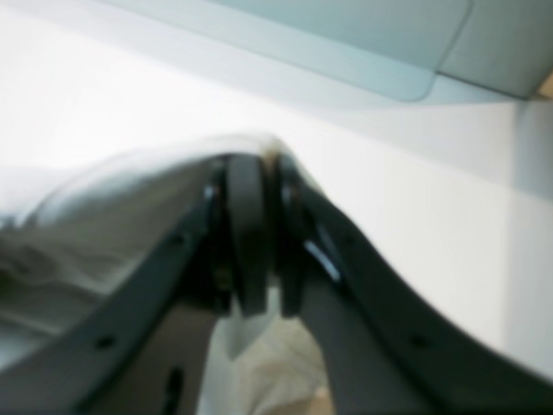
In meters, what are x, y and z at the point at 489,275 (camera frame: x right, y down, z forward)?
(0.181, 0.058, 0.327)

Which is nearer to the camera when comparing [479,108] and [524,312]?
[524,312]

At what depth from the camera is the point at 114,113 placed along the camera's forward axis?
1.269 ft

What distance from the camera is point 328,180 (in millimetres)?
364

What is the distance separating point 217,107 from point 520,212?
1.022 feet

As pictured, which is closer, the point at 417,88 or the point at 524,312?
the point at 524,312

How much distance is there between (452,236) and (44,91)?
0.429 meters

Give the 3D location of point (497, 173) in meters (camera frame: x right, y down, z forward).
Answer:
(0.217, -0.033, 0.380)

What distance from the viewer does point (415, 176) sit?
37.3cm

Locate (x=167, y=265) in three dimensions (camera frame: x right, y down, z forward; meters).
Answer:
(-0.022, 0.012, 0.078)

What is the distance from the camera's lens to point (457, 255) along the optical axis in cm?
33.5

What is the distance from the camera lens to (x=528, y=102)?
1.410ft

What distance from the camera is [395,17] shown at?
389mm

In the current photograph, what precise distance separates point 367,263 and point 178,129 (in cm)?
33.9

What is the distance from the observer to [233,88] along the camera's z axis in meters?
0.412

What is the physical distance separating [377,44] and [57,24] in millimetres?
369

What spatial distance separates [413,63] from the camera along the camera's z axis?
425 millimetres

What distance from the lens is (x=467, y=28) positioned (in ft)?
1.223

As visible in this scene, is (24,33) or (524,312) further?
(24,33)

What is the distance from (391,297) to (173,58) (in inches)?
16.72

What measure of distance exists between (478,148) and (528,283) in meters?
0.143
